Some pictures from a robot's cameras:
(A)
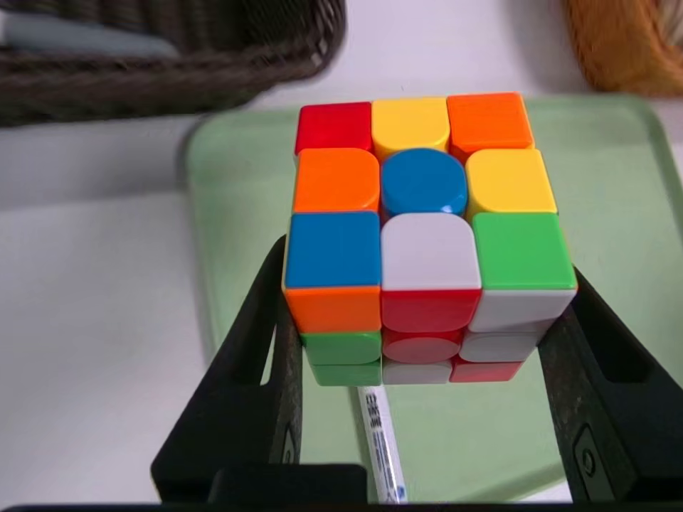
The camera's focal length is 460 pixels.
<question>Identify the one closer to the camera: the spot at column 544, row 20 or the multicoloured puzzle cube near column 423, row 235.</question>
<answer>The multicoloured puzzle cube near column 423, row 235</answer>
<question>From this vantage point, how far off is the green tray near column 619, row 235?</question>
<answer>34.8 cm</answer>
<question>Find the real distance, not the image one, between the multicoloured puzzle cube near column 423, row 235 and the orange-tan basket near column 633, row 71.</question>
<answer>33.0 cm</answer>
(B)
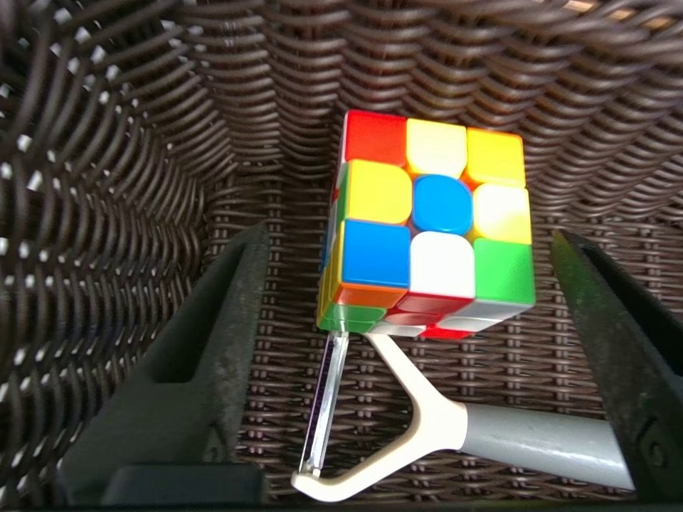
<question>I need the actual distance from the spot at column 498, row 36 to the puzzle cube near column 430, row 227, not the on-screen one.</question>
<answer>5.3 cm</answer>
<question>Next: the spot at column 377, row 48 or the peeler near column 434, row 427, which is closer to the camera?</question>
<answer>The spot at column 377, row 48</answer>
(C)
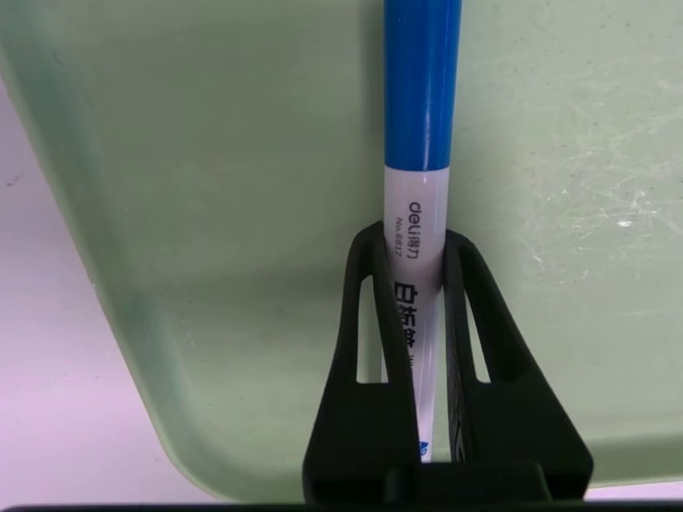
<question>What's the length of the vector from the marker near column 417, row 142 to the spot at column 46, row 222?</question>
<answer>10.3 cm</answer>
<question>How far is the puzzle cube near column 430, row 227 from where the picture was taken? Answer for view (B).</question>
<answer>13.4 cm</answer>
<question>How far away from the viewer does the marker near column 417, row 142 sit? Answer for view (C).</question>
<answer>12.3 cm</answer>
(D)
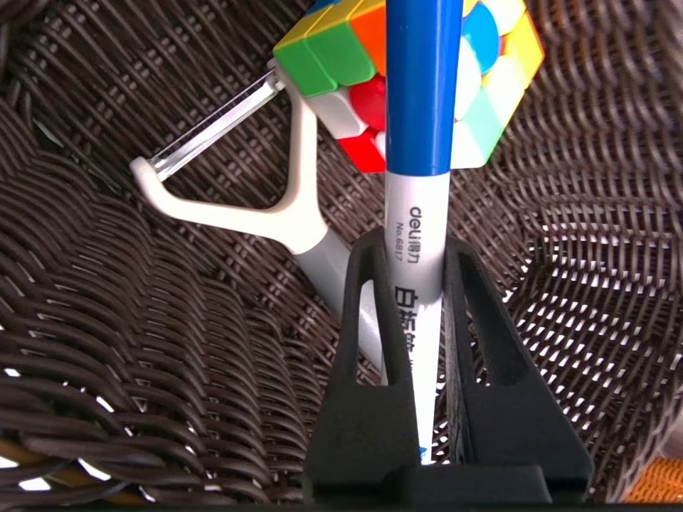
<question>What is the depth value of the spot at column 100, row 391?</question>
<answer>9.3 cm</answer>
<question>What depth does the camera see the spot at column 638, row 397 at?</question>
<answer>20.0 cm</answer>
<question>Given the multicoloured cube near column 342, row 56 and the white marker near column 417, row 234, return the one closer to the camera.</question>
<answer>The white marker</answer>
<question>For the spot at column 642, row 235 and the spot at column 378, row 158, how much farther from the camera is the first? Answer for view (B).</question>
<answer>6.2 cm</answer>
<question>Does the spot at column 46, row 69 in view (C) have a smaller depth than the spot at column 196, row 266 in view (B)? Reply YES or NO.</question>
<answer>YES</answer>
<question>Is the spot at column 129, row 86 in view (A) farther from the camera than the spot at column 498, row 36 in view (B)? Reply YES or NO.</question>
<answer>YES</answer>
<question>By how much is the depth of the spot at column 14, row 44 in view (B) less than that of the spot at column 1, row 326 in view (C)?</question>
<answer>4.6 cm</answer>
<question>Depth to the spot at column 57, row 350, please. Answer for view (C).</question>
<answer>14.8 cm</answer>
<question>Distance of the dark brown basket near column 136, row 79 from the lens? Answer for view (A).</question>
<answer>18.8 cm</answer>
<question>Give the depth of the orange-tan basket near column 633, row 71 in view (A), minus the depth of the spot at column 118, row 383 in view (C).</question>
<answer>17.2 cm</answer>
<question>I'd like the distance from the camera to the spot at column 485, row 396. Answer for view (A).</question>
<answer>29.3 cm</answer>
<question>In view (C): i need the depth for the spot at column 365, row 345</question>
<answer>13.8 cm</answer>
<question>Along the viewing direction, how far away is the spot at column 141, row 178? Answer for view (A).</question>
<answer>27.9 cm</answer>
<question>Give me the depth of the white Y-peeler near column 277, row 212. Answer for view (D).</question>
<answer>16.3 cm</answer>
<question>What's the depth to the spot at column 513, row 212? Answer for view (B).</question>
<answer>13.8 cm</answer>
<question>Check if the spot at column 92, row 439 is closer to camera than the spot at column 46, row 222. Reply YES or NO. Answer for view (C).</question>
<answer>NO</answer>
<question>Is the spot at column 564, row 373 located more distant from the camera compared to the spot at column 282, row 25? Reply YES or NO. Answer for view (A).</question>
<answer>NO</answer>
